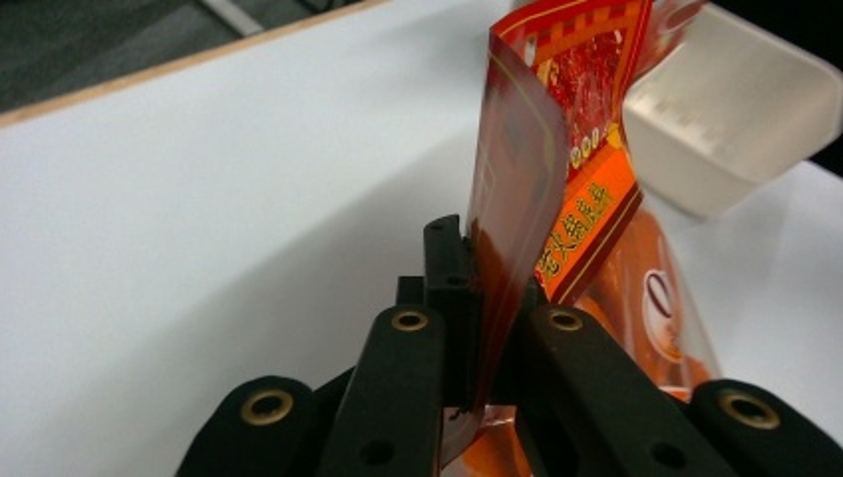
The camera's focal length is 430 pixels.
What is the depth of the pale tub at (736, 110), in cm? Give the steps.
Real size ≈ 16.0 cm
Edges: (660, 196), (792, 45)
Size in pixels = √((792 - 660)² + (196 - 45)²) = 201 px
Depth = focal length × real size / size in pixels = 430 × 16.0 / 201 = 34.2 cm
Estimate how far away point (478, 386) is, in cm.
8.4
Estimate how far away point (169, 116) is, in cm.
27.5
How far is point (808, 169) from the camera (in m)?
0.410
